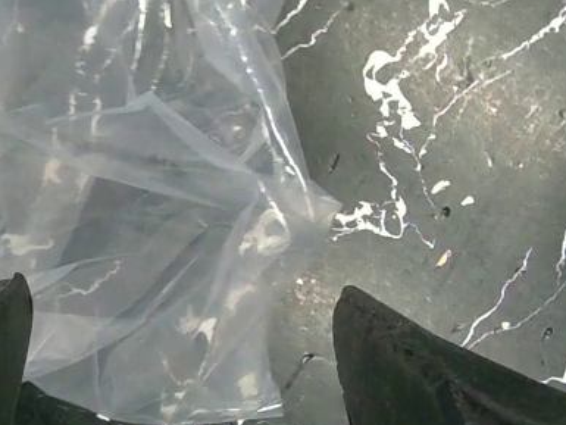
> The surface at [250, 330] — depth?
About 27 cm.
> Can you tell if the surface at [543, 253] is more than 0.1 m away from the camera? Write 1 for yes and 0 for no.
1
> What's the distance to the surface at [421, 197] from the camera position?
It's roughly 25 cm from the lens.
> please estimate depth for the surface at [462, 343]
Looks like 27 cm.
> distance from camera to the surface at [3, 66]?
Approximately 24 cm.
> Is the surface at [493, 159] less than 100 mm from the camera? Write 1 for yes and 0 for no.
0
